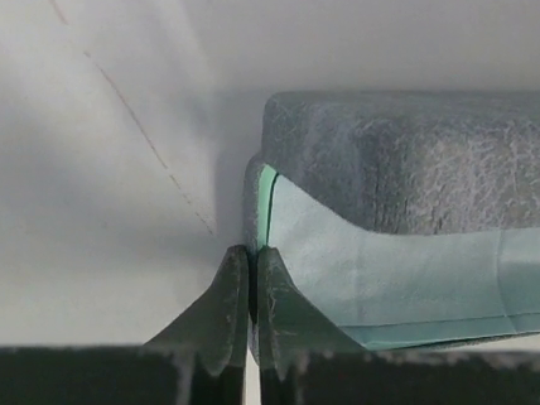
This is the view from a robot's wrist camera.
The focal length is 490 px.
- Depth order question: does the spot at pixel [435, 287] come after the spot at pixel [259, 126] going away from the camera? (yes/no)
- Yes
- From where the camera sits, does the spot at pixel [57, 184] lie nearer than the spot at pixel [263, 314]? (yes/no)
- No
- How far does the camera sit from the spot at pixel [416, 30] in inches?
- The distance between the lens and the spot at pixel [416, 30] is 6.2 in.
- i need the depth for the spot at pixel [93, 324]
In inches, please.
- Along the camera's viewing axis, the spot at pixel [93, 324] is 5.8 in out.
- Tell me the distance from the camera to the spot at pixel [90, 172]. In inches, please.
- The distance between the lens and the spot at pixel [90, 172] is 5.4 in.
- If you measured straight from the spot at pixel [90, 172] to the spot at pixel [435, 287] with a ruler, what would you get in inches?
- Straight-line distance, the spot at pixel [90, 172] to the spot at pixel [435, 287]: 4.9 in.
